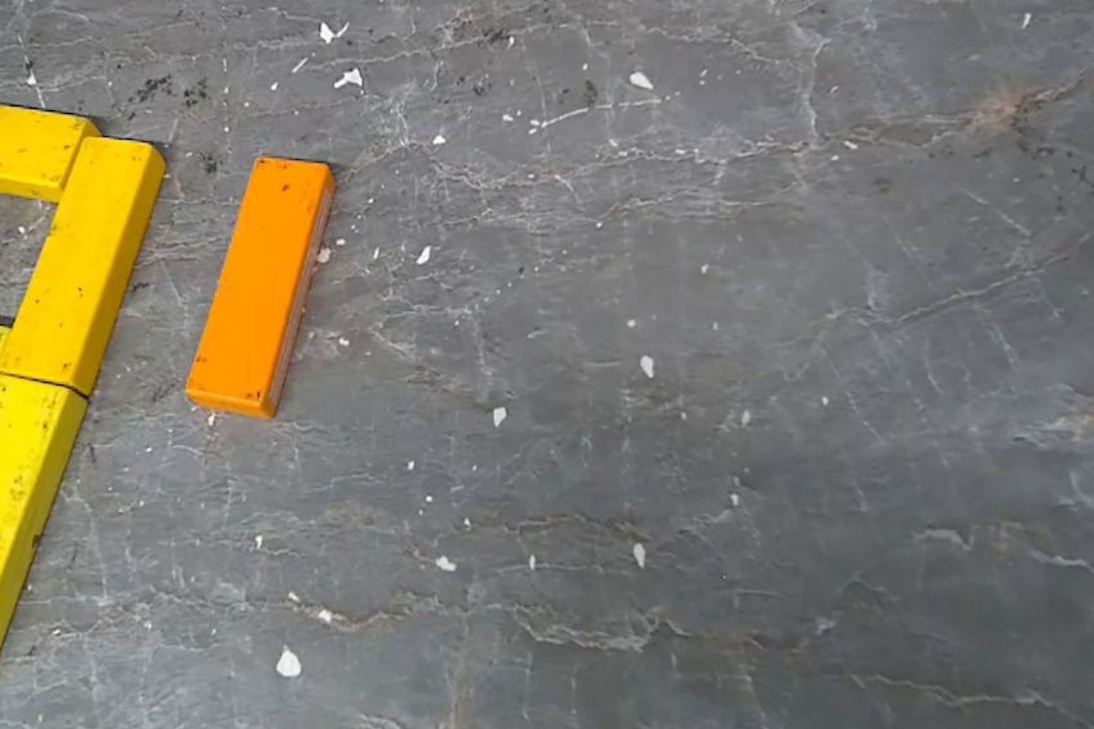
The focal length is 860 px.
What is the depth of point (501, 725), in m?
0.25
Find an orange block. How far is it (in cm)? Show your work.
Position in the image: (256, 310)
Edges: (228, 412), (294, 160)
Size in pixels = √((294 - 228)² + (412 - 160)²) = 260 px
Actual size ≈ 8.8 cm
Distance = focal length · actual size / size in pixels = 860 · 8.8 / 260 = 29.1 cm
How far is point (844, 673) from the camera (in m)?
0.24
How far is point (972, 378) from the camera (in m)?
0.27
